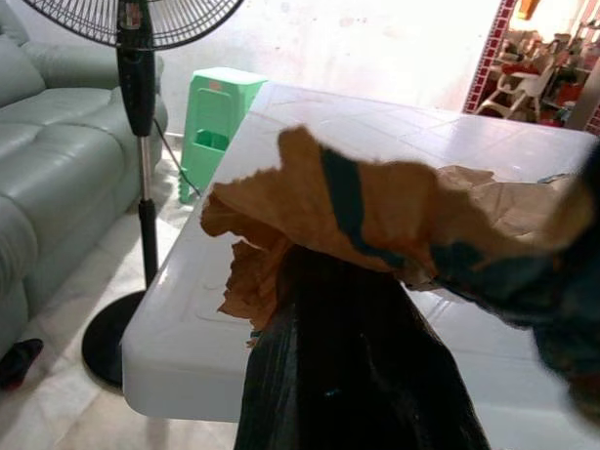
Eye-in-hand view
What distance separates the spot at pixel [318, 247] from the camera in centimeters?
7.6cm
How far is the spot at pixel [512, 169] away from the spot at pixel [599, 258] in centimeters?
59.5cm
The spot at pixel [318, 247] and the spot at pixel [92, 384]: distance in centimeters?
107.1cm
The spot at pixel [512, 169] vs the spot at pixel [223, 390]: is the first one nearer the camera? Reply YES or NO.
NO
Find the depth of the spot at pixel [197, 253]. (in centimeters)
28.3cm
